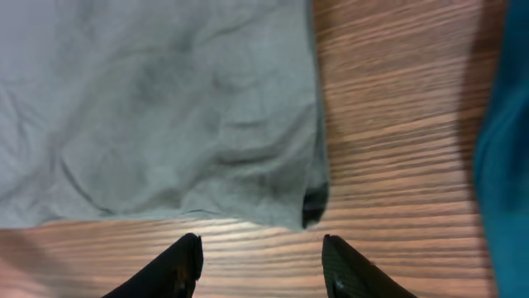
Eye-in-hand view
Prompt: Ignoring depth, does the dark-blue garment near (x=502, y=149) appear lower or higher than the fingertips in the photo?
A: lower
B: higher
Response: B

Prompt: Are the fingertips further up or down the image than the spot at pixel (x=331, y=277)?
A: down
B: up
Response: B

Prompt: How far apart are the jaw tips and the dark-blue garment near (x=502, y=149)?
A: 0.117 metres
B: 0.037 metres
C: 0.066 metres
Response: A

